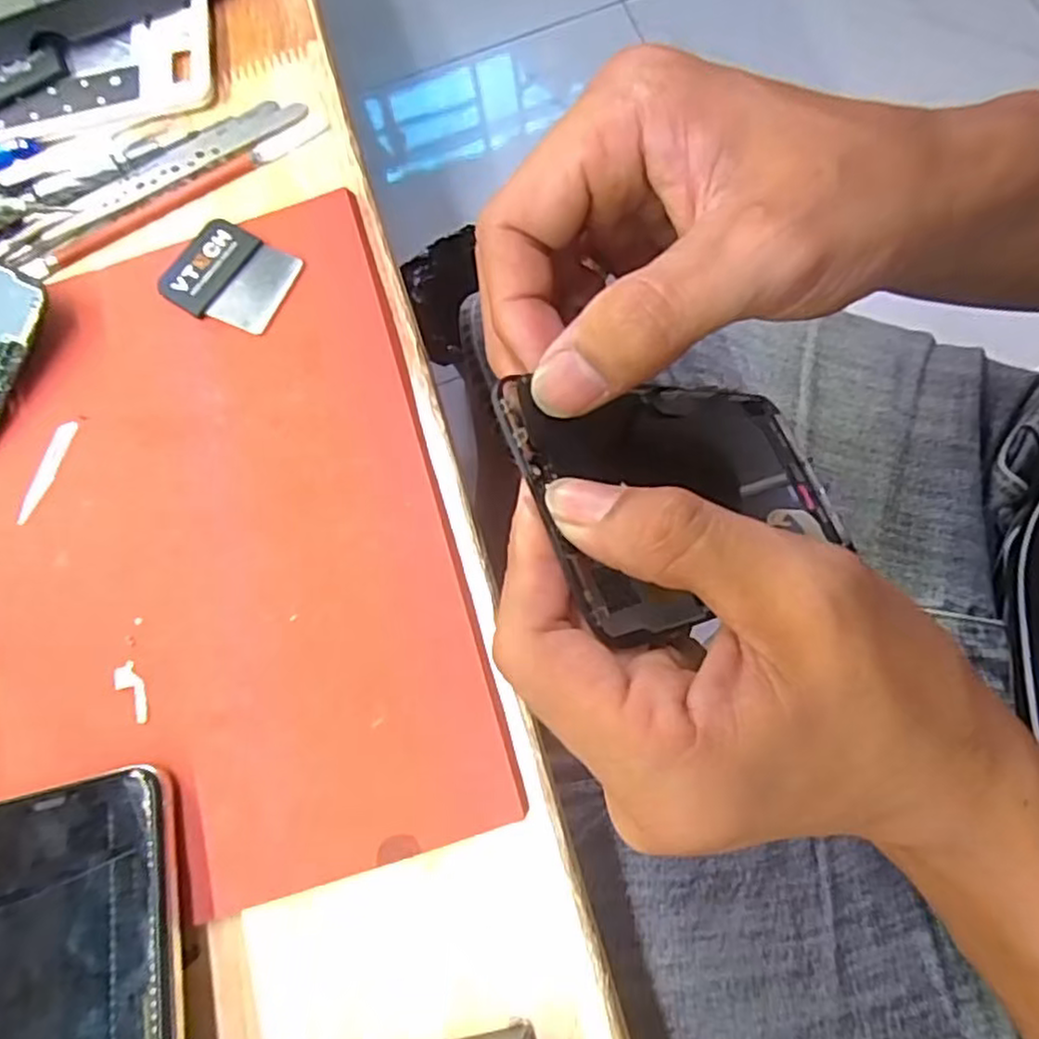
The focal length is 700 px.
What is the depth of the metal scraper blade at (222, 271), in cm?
27.5
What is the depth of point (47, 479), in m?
0.26
